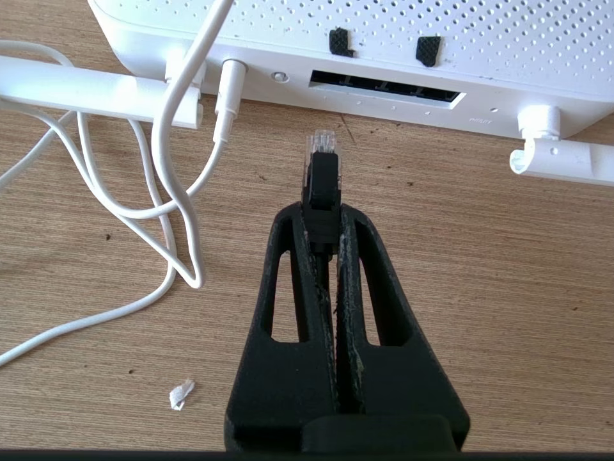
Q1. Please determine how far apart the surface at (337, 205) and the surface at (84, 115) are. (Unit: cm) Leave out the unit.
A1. 9.7

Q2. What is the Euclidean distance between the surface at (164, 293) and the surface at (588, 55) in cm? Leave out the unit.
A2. 16.8

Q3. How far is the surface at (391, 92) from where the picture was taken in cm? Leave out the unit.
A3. 15.7

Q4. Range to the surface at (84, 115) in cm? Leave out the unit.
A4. 14.4

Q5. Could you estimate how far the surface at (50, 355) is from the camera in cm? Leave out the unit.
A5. 13.5

